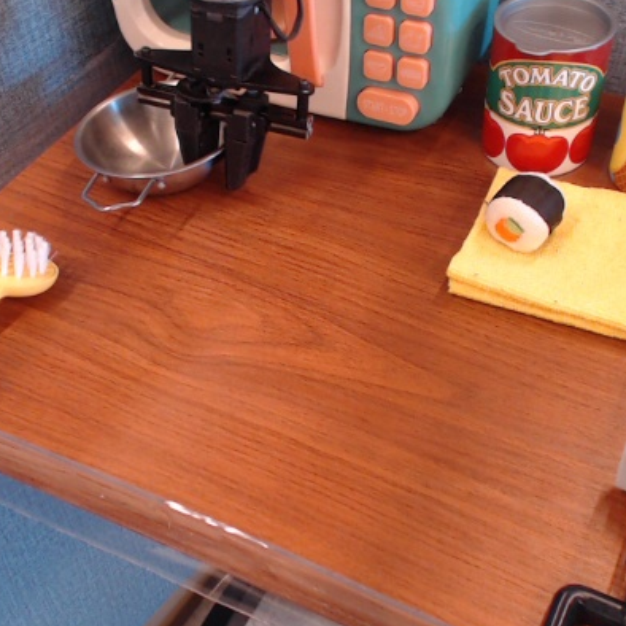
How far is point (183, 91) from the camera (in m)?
0.526
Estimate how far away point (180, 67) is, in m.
0.515
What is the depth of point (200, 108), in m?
0.526
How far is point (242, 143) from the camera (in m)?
0.526
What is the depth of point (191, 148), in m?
0.539
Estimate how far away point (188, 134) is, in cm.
53.3
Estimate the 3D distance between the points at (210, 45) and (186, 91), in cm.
3.5
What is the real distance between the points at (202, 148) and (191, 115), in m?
0.025
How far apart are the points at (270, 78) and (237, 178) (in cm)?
6.0
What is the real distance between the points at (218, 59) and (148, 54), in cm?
4.7
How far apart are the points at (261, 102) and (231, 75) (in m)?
0.022
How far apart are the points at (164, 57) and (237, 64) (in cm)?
4.8
